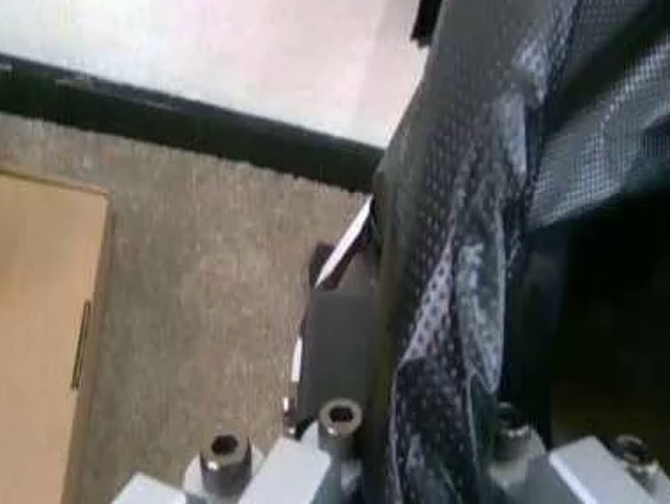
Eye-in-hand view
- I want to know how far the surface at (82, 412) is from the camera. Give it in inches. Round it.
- Approx. 16 inches.
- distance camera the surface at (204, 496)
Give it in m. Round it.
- Approx. 0.09 meters.
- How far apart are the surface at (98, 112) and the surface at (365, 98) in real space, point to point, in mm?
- Approx. 237 millimeters.
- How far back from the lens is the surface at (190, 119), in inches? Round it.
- Approx. 21 inches.
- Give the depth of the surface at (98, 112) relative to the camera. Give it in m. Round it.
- Approx. 0.51 meters.
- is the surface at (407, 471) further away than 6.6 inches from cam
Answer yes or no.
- No.
